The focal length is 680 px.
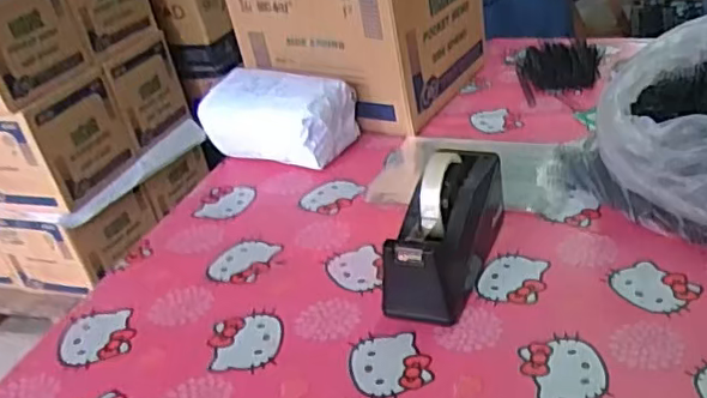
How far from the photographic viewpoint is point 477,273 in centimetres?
71.9

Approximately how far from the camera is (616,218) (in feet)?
2.47

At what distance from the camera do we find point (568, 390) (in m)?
0.56

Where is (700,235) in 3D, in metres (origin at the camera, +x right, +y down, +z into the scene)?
(0.376, 0.038, 0.677)

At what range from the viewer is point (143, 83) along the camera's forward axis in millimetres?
2457

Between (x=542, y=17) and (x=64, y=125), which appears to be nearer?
(x=542, y=17)

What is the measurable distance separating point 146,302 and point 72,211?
1.50 meters

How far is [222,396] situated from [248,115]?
48.2 cm

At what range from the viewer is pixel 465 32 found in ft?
3.76

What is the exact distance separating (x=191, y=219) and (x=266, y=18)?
1.139 ft

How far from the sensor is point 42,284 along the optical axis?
2350mm

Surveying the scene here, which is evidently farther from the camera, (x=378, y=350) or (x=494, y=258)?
(x=494, y=258)

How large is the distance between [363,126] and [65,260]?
1479 millimetres

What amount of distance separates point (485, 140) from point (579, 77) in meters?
0.23

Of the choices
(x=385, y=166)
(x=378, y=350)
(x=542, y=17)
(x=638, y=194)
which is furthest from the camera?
(x=542, y=17)

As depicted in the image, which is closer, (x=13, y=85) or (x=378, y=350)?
(x=378, y=350)

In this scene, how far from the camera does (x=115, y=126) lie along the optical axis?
7.643 feet

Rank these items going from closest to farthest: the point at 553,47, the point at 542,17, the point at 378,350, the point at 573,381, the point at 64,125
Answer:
the point at 573,381 < the point at 378,350 < the point at 553,47 < the point at 542,17 < the point at 64,125

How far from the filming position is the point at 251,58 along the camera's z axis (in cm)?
114.2

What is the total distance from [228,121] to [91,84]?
53.83 inches

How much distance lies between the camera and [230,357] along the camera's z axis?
694 millimetres

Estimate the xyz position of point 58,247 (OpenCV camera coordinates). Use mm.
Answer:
(-841, 151, 2213)

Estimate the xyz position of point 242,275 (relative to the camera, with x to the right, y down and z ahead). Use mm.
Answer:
(-121, 89, 817)
